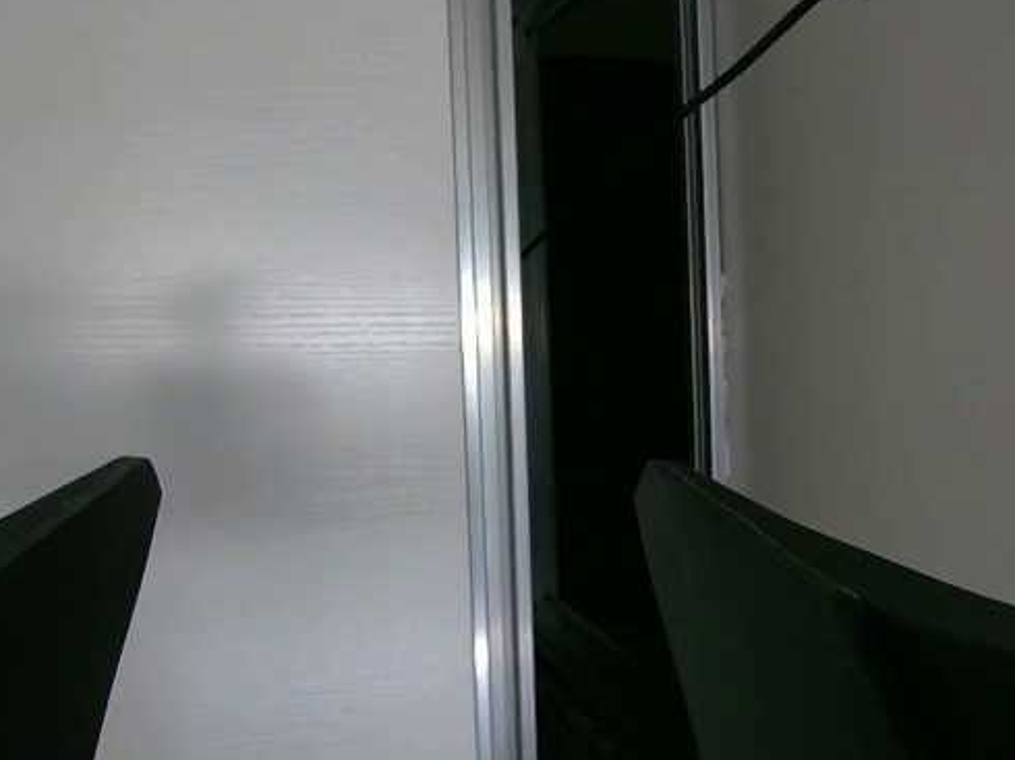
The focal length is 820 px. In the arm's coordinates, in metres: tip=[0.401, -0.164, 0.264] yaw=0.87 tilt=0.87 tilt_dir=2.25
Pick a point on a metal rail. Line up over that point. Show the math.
Metal rail: at (477, 373)
Going straight down, the gripper lands at: (275, 401)
Gap right in the image ≈ 0.113 m
Gap up in the image ≈ 0.012 m
Image right, in the arm's axes = (cos(yaw), sin(yaw)) = (cos(0.87), sin(0.87)) = (0.645, 0.764)
Image up, in the arm's axes = (-sin(yaw), cos(yaw)) = (-0.764, 0.645)
Move = gap right × image right + gap up × image up = 0.113 × (0.645, 0.764) + 0.012 × (-0.764, 0.645) = (0.064, 0.094) m
New position = tip + move = (0.401, -0.164) + (0.064, 0.094) = (0.465, -0.070) m
Distance to move = √(0.064² + 0.094²) = 0.114 m
Lined up before moving (within 0.02 m)? 0.114 ≥ 0.02, so no
